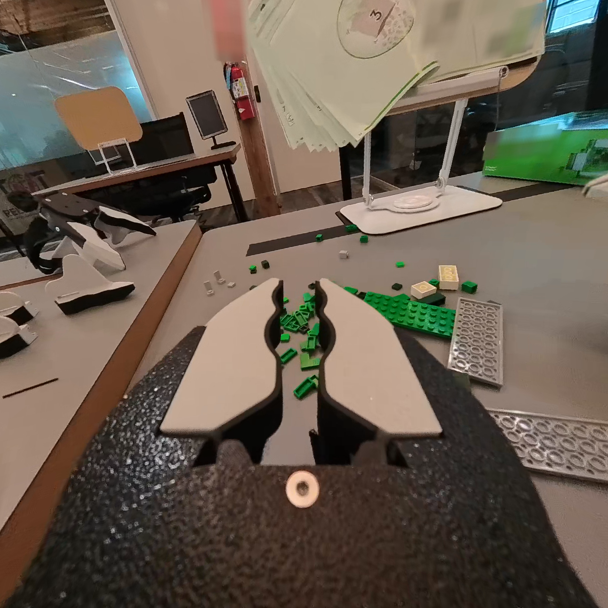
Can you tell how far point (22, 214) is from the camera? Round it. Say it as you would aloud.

three hundred fifty-seven centimetres

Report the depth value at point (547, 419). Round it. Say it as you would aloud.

sixteen centimetres

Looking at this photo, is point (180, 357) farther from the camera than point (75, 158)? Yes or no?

no

